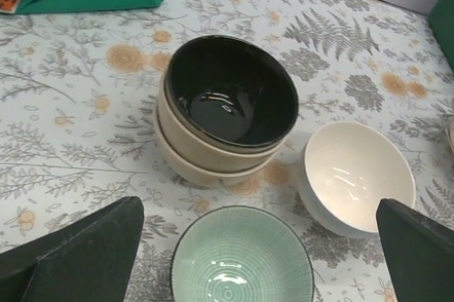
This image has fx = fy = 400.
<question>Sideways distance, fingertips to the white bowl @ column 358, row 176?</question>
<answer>0.101 m right</answer>
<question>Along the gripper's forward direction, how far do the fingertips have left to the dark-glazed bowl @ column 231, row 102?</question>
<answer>roughly 0.194 m</answer>
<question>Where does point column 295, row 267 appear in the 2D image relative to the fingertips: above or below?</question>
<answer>below</answer>
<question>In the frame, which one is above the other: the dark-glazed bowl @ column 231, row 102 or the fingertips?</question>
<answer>the dark-glazed bowl @ column 231, row 102</answer>
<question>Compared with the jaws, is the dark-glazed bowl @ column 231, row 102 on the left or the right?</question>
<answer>left</answer>
